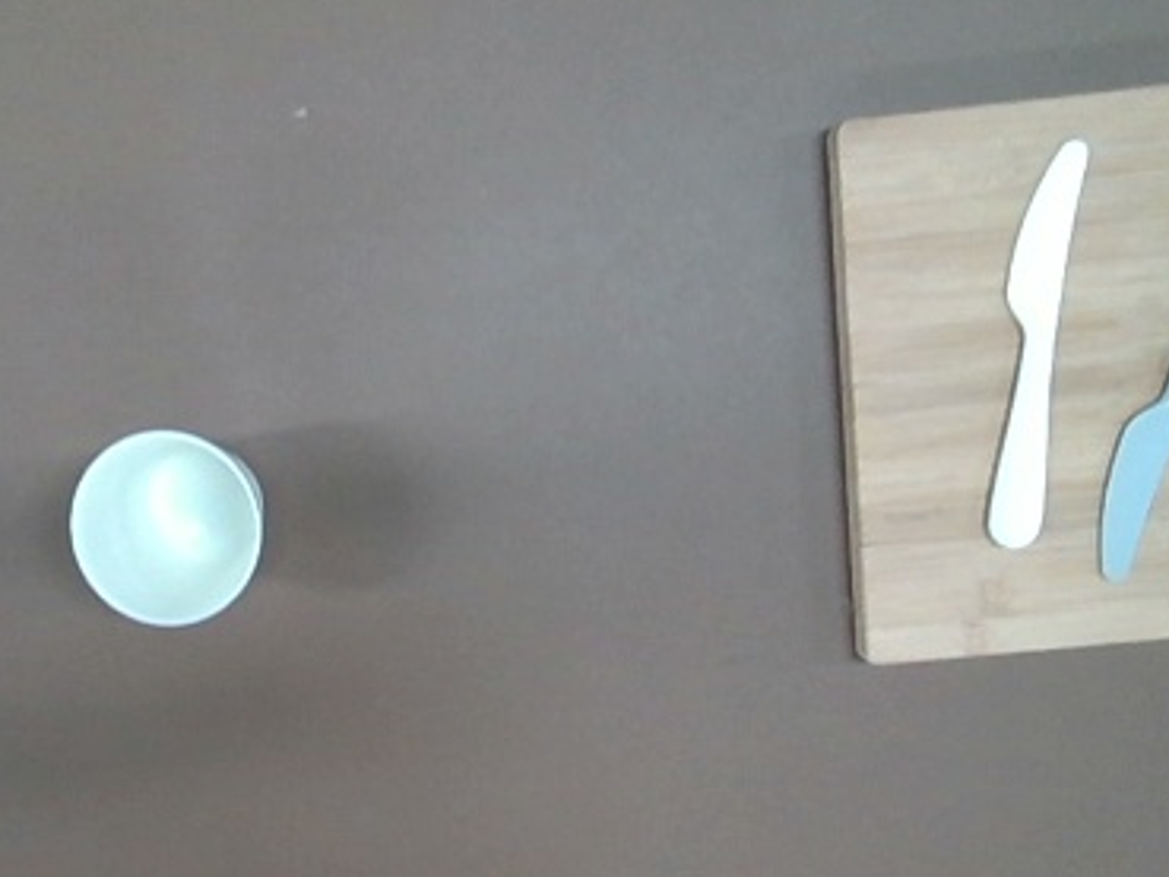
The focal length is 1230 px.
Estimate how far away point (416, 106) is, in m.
0.538
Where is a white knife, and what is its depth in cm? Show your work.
Pixel: (1040, 264)
Edge pixels: (1007, 545), (1056, 152)
Size in pixels = sqrt((1056 - 1007)^2 + (545 - 152)^2) = 396 px
Actual size ≈ 17.0 cm
Depth = focal length * actual size / size in pixels = 1230 * 17.0 / 396 = 52.8 cm
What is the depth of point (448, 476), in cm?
56.0
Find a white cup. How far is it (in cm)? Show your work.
Pixel: (166, 504)
Edge pixels: (166, 432), (166, 625)
Size in pixels = 625 - 432 = 193 px
Actual size ≈ 8.3 cm
Depth = focal length * actual size / size in pixels = 1230 * 8.3 / 193 = 52.9 cm
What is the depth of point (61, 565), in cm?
57.3
